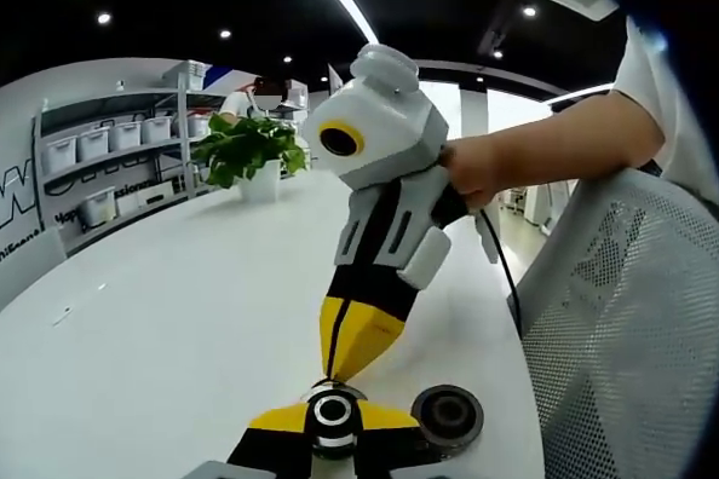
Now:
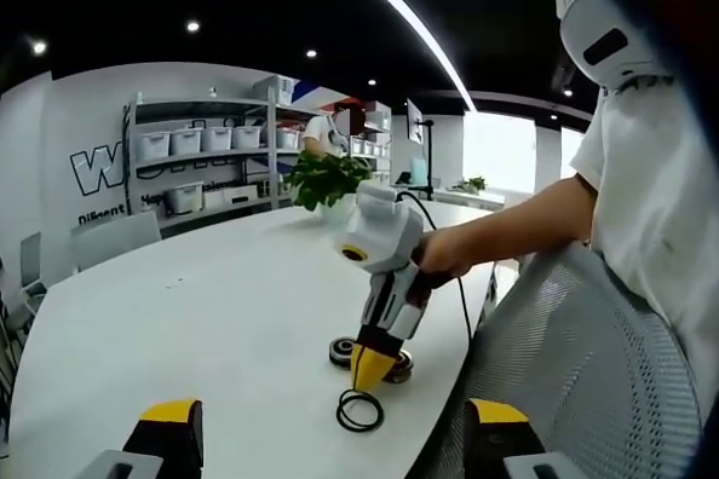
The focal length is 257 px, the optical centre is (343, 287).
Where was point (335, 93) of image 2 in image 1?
[249, 75]
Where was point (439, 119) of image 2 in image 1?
hidden
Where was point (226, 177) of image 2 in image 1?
[140, 178]
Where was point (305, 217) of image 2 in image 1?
[223, 199]
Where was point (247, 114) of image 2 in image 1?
[157, 106]
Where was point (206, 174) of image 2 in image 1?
[118, 178]
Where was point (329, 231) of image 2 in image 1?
[252, 207]
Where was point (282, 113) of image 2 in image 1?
[193, 100]
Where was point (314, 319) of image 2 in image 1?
[249, 343]
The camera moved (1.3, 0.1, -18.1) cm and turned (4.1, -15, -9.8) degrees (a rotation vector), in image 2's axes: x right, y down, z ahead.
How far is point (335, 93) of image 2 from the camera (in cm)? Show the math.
Same point in image 1: (249, 75)
Lens distortion: too large to triangulate
Depth ≈ 353.6 cm
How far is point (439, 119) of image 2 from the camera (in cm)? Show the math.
Same point in image 1: hidden, so can't triangulate
Depth ≈ 460.1 cm
